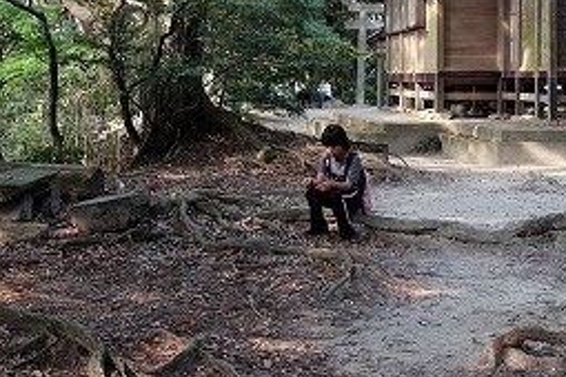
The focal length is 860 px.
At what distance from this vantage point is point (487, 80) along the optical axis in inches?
676

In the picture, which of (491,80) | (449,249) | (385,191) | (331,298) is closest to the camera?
(331,298)

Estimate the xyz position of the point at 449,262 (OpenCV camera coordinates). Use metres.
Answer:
(1.45, 0.64, 7.49)

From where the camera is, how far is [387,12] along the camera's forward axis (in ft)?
70.0

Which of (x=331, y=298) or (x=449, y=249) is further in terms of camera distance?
(x=449, y=249)

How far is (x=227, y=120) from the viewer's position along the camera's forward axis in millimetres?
14936

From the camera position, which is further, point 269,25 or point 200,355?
point 269,25

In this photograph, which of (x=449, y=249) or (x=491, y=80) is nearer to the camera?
(x=449, y=249)

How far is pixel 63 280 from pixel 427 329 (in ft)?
9.20

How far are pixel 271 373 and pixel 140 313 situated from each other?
1401mm

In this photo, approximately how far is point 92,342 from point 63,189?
170 inches

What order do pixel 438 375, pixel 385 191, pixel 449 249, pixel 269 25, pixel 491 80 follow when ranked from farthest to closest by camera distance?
pixel 491 80, pixel 269 25, pixel 385 191, pixel 449 249, pixel 438 375

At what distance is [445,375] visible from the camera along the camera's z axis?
191 inches

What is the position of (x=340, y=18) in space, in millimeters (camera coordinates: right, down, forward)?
(1916, -5628, 28106)

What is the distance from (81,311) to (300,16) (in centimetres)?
1047

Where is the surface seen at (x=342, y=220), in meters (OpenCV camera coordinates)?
(0.56, 0.29, 8.03)

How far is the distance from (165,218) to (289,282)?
7.60ft

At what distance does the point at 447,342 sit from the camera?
5.44m

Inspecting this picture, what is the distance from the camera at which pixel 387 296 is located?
6504 millimetres

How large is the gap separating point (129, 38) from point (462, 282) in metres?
8.05

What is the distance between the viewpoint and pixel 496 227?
27.7ft

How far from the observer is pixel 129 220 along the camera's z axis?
26.8ft

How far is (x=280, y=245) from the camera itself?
25.1ft
